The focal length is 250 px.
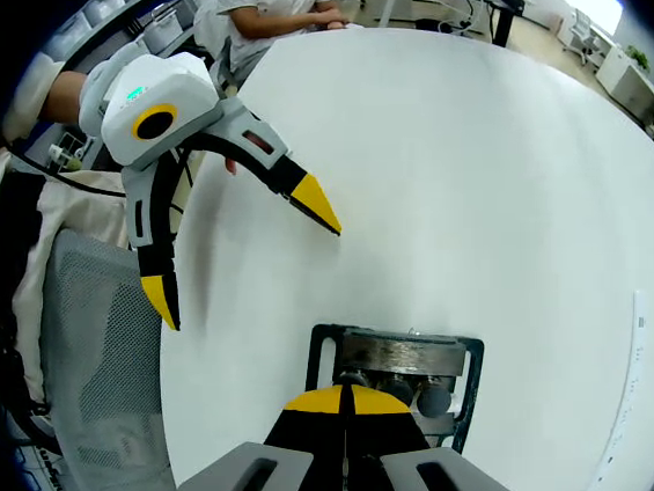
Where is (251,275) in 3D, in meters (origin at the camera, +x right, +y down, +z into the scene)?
(-0.069, 0.026, 0.217)

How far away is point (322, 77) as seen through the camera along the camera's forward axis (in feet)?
0.94

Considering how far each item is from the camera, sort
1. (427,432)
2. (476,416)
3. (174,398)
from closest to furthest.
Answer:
1. (427,432)
2. (476,416)
3. (174,398)

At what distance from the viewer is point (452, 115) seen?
226mm

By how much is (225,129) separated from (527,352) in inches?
11.71

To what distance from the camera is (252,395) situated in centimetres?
18.4

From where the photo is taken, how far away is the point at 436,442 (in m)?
0.12

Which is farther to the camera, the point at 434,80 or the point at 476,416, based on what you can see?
the point at 434,80

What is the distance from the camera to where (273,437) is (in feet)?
0.20

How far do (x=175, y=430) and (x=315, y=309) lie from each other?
0.24 metres

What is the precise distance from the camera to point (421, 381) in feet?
0.41

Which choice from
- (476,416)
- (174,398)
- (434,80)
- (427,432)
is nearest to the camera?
(427,432)

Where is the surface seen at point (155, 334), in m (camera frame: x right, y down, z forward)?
(-0.220, 0.104, 0.241)

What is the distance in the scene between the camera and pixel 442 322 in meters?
0.17

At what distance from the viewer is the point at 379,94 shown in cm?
25.5

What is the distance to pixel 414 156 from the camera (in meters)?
0.22

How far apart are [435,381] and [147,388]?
33.7 cm

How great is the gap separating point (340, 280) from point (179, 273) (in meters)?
0.18

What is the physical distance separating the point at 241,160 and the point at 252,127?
0.03m

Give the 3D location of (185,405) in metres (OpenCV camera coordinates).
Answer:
(-0.160, 0.169, 0.193)

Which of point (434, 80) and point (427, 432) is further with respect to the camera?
point (434, 80)

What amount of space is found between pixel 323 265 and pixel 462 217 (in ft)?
0.42

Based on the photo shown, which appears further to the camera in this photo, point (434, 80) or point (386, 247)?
point (434, 80)
